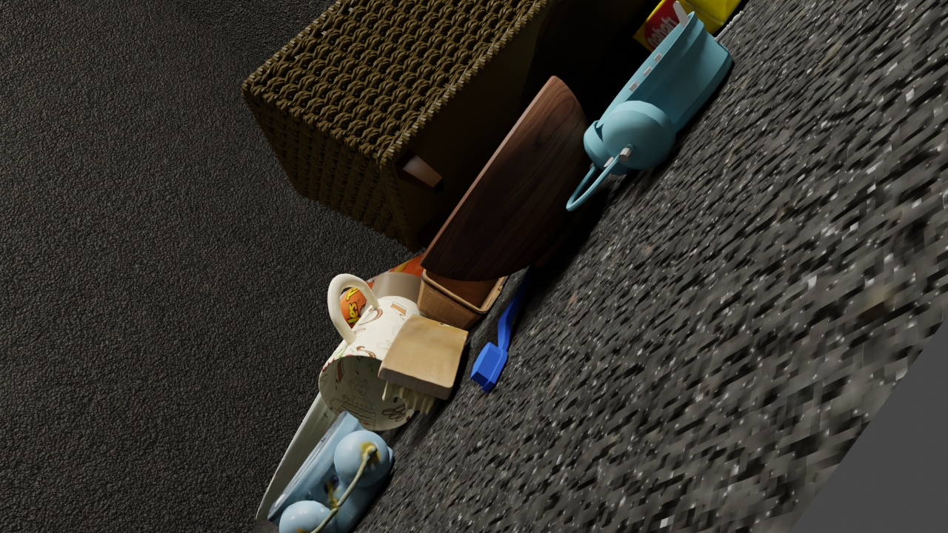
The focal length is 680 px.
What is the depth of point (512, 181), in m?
0.405
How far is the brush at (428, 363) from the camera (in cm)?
48.9
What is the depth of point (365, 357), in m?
0.530
